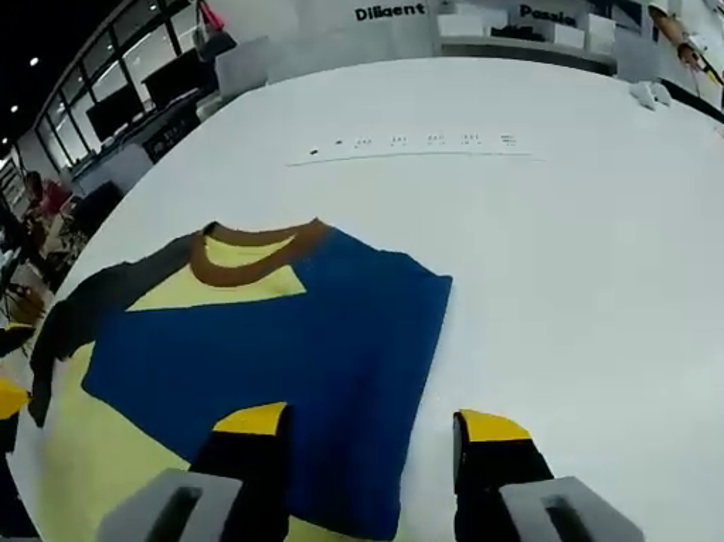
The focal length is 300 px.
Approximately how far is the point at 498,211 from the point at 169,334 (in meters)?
0.278

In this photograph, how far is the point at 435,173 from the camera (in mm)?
266

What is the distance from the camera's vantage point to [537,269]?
17.4 cm

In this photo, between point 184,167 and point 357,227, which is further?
point 184,167

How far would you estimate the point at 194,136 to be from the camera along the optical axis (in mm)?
612

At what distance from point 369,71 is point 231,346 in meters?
0.729

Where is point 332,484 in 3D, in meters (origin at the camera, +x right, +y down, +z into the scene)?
(-0.015, 0.102, 0.115)

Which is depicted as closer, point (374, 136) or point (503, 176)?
point (503, 176)

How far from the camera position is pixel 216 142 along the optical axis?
50.4cm

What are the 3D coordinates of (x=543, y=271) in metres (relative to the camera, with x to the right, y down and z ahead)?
(0.120, 0.000, 0.173)

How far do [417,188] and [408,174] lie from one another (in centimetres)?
2.6

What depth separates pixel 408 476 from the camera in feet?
0.380

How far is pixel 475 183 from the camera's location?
0.808 ft

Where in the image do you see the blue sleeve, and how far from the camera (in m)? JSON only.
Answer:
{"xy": [279, 346], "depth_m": 0.172}

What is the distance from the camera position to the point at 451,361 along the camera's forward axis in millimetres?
150

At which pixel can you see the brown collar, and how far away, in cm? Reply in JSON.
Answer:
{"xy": [251, 254], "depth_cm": 23.8}

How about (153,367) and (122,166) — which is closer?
(153,367)

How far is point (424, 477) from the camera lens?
11.4 cm

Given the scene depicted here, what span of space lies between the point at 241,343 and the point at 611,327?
23.6 cm

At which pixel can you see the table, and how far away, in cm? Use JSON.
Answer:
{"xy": [577, 248], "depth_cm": 17.7}
